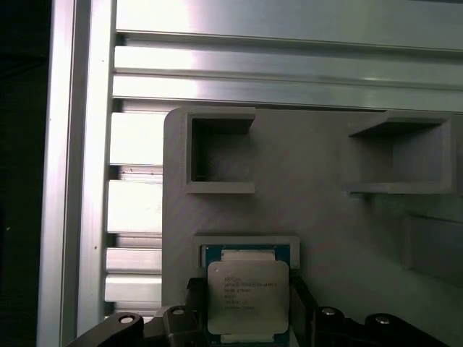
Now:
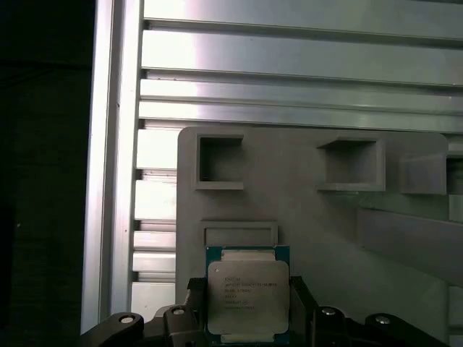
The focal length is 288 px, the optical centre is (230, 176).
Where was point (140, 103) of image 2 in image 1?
[115, 77]
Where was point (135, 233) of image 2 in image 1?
[108, 250]
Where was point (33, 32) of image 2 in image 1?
[23, 23]
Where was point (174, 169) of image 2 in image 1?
[160, 165]
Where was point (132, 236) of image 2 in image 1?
[104, 254]
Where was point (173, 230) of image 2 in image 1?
[159, 246]
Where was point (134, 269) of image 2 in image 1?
[106, 298]
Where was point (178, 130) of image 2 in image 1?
[165, 113]
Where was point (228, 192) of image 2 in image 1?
[232, 196]
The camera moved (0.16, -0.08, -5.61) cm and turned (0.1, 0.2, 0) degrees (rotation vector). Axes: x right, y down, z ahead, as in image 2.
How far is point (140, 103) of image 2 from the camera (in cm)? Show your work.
Same point in image 1: (115, 77)
Lens distortion: small
Without the rotation = (115, 77) rotated by (-0.1, -0.2, 0) degrees = (114, 77)
Disparity in x = 114 − 140 = -26 px
Pixels from centre = 114 − 230 = -116 px
Depth = (focal length × move right − pixels from centre × move ahead) ÷ disparity = (288 × 0.16 − (-116) × (-5.61)) ÷ (-26) = (46.08 − 650.76) ÷ (-26) = -604.68 ÷ (-26) = 23.3 cm
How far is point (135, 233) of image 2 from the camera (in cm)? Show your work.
Same point in image 1: (108, 250)
Lens distortion: small
Without the rotation = (108, 250) rotated by (-0.1, -0.2, 0) degrees = (107, 251)
Disparity in x = 107 − 135 = -28 px
Pixels from centre = 107 − 230 = -123 px
Depth = (focal length × move right − pixels from centre × move ahead) ÷ disparity = (288 × 0.16 − (-123) × (-5.61)) ÷ (-28) = (46.08 − 690.03) ÷ (-28) = -643.95 ÷ (-28) = 23.0 cm
